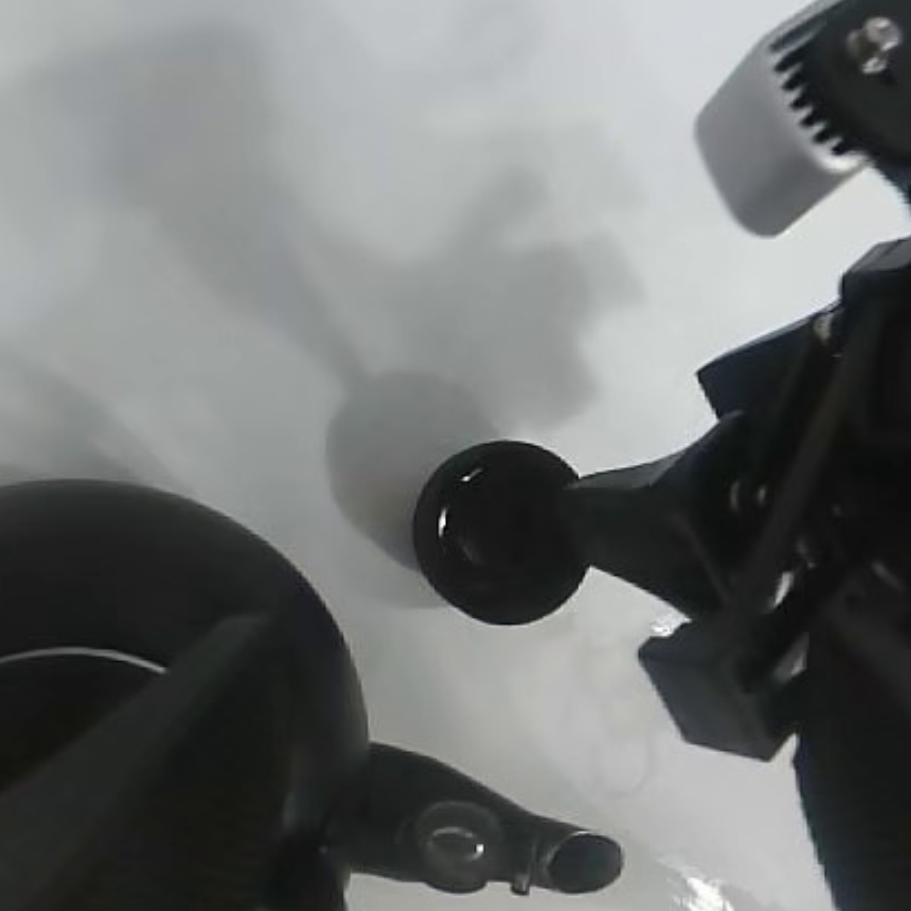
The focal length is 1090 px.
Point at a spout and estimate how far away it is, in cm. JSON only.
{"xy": [417, 821], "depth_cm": 23.7}
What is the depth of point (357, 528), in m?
0.312
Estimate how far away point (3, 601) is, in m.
0.210
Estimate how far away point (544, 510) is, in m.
0.307
